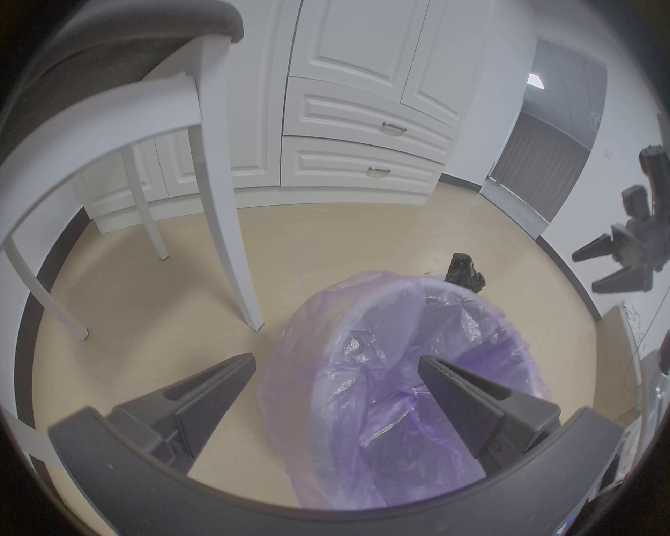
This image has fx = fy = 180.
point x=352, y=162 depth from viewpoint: 62.9 centimetres
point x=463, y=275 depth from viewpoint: 36.5 centimetres
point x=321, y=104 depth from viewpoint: 43.4 centimetres
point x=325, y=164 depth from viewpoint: 60.7 centimetres
